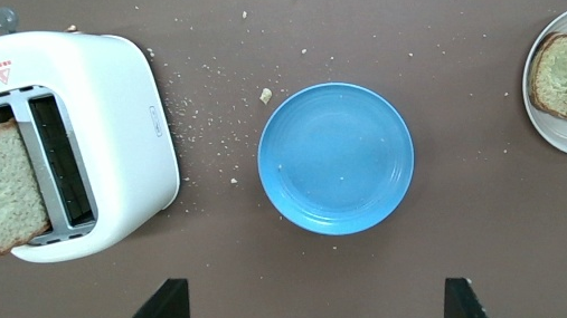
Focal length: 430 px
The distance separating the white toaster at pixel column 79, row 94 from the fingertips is 34.3 cm.
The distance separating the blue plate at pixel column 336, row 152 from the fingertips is 40.3 cm.
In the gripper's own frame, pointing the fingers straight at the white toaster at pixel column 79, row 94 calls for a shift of 23.6 cm to the left and 6.9 cm up.
